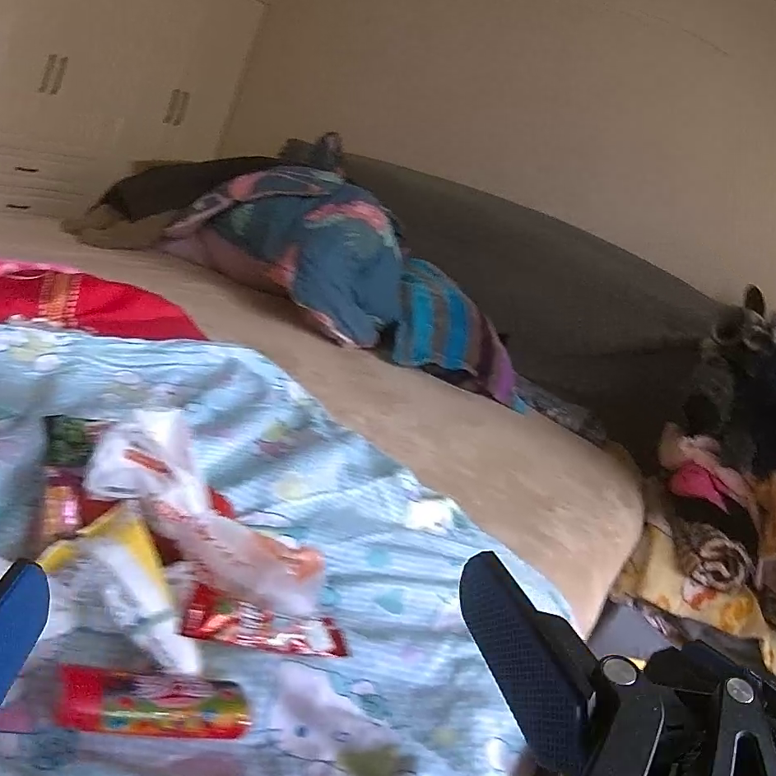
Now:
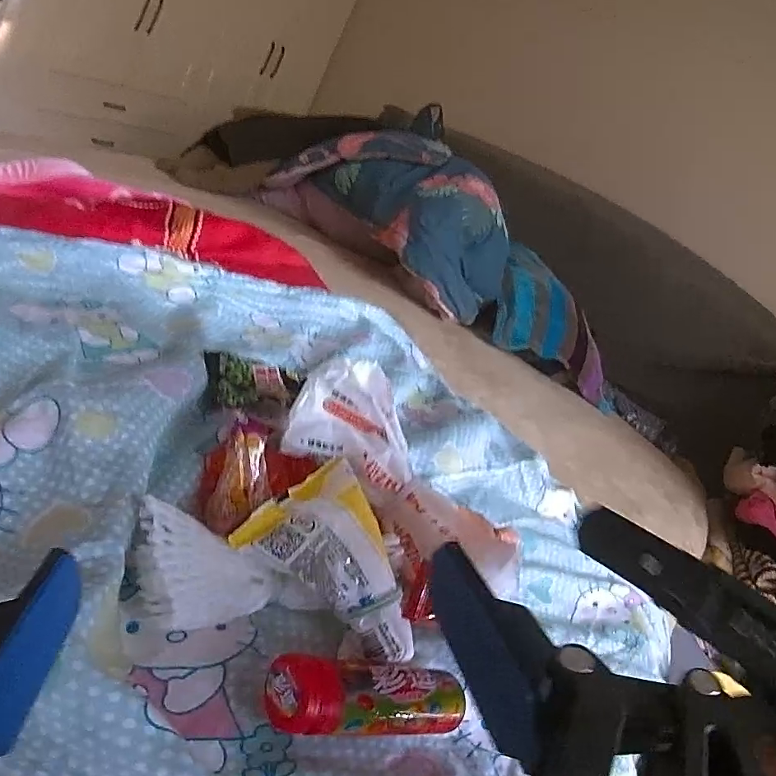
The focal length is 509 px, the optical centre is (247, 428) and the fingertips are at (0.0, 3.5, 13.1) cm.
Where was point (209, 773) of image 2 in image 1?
out of view
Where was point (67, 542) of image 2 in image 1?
out of view
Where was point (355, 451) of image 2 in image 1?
[146, 492]
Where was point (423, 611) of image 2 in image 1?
[218, 628]
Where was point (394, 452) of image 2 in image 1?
[184, 489]
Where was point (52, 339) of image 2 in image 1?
out of view
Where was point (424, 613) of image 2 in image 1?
[219, 630]
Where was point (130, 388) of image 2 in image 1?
out of view
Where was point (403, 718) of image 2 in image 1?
[171, 721]
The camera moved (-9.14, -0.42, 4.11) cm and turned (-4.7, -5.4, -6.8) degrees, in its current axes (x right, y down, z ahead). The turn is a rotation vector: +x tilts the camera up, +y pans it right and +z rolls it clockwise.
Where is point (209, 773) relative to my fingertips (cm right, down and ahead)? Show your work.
Same point in image 1: out of view, so can't triangulate
Depth ≈ 13.3 cm
Right of the camera ≈ -1.2 cm
Down from the camera ≈ 10.9 cm
Offset = (right, down, depth) - fingertips = (-1.2, 10.9, 13.3) - (0.0, 3.5, 13.1) = (-1.2, 7.4, 0.2) cm
If I closed now, would that point be between the fingertips? no
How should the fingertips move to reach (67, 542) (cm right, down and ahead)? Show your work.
Same point in image 1: out of view, so can't triangulate
Depth ≈ 19.0 cm
Right of the camera ≈ -7.2 cm
Down from the camera ≈ 4.6 cm
Offset = (right, down, depth) - fingertips = (-7.2, 4.6, 19.0) - (0.0, 3.5, 13.1) = (-7.2, 1.1, 5.9) cm
If I closed now, would that point be between the fingertips? no
